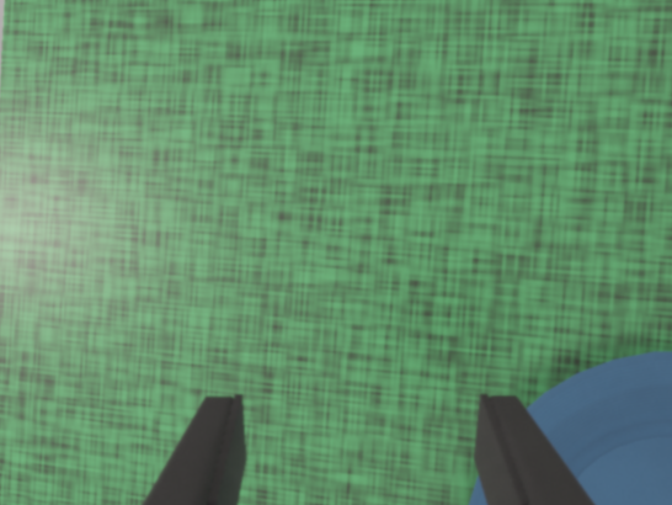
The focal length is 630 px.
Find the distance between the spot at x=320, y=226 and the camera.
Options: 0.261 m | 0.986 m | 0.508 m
0.261 m
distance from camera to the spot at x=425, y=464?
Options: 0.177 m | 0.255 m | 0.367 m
0.255 m
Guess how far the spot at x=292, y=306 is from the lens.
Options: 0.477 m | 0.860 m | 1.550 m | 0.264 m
0.264 m
